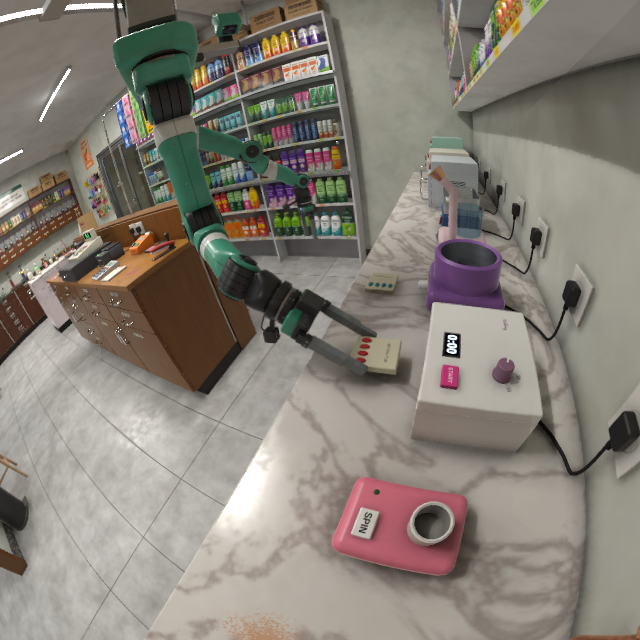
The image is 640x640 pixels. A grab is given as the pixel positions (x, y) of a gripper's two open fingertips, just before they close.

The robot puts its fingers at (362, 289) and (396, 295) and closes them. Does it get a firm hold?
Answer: Yes

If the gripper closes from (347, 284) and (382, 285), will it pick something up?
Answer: No

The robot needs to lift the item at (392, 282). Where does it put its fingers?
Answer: [[367, 280], [400, 284]]

